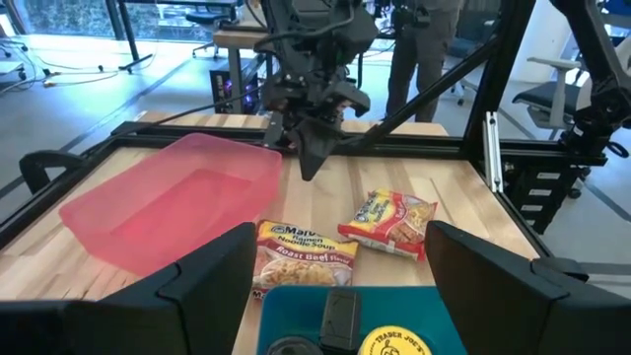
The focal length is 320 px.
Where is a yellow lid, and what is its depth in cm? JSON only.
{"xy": [390, 340], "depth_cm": 21.5}
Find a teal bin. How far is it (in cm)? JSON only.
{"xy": [408, 307], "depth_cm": 31.8}
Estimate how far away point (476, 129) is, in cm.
61.9
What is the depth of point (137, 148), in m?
0.65
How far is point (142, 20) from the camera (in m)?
4.21
